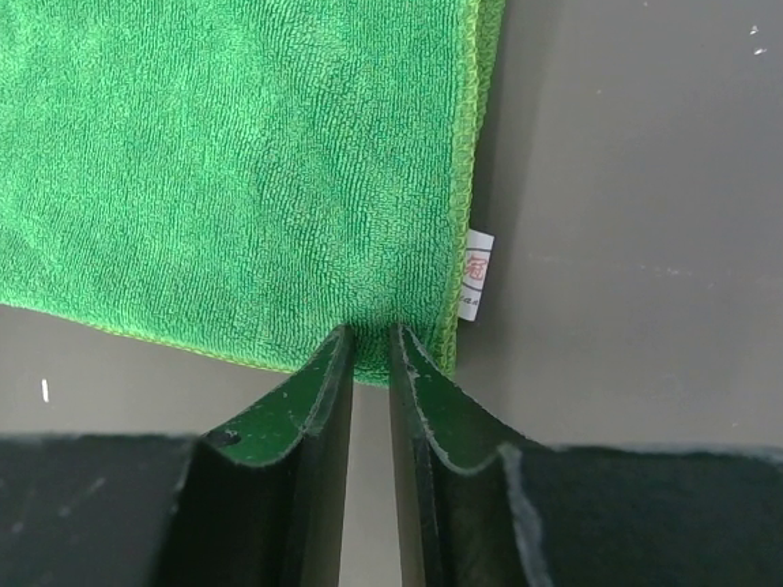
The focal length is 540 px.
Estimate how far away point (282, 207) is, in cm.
15.6
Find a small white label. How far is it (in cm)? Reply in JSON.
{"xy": [480, 243], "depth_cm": 14.8}
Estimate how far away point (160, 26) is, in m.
0.166
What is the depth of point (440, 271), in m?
0.145
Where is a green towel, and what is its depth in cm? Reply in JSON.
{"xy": [213, 131], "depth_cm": 16.2}
